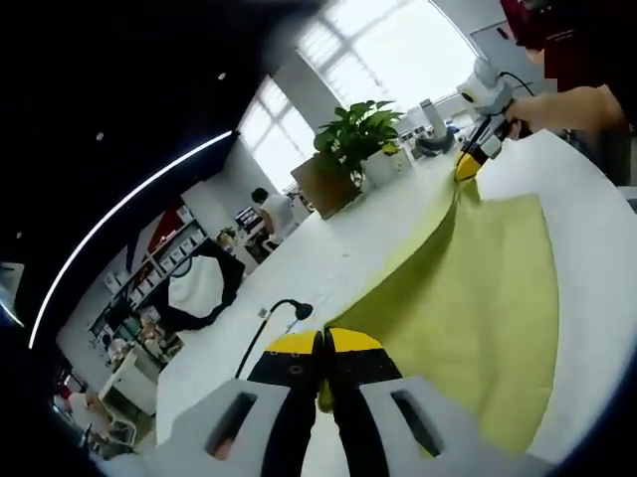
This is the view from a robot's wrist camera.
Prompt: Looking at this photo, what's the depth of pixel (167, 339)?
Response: Roughly 290.6 cm from the viewpoint.

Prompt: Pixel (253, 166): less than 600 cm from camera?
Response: Yes.

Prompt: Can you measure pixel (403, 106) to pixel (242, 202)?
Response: Straight line: 432.4 cm.

